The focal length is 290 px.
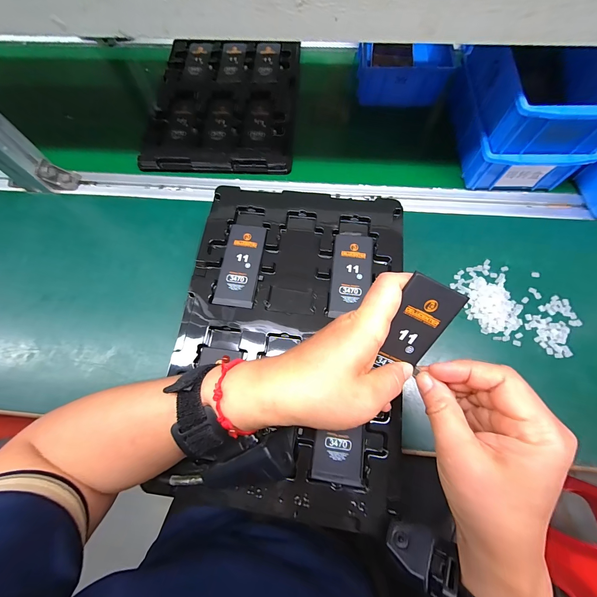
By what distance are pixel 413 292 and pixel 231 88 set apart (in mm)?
461

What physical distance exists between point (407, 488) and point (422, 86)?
1.721ft

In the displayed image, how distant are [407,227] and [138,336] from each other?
0.36 m

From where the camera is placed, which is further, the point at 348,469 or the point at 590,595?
the point at 590,595

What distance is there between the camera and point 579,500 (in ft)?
2.97

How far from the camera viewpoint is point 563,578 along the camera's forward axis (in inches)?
20.64

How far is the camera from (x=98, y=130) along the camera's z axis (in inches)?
19.72

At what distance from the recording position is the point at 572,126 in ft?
1.04

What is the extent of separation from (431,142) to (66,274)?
24.19 inches

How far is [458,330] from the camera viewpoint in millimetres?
345

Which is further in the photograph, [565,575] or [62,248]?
[565,575]

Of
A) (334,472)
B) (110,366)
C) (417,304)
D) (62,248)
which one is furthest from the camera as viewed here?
(62,248)

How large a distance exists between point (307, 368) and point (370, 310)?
55 mm

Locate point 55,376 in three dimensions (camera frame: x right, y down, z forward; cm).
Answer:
(-28.1, 9.1, 32.8)

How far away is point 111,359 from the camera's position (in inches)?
13.19

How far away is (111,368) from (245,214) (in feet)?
0.79

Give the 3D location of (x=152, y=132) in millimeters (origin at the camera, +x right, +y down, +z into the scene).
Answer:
(-224, -254, 438)

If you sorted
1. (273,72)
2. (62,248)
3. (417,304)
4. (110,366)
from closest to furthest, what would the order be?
(417,304) → (110,366) → (62,248) → (273,72)

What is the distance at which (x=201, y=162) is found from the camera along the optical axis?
424mm

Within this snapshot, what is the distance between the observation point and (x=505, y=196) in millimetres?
416

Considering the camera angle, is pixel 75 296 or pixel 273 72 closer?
pixel 75 296

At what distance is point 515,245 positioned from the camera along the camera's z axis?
1.249 ft

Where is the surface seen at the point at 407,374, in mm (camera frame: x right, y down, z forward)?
(79, 55, 211)
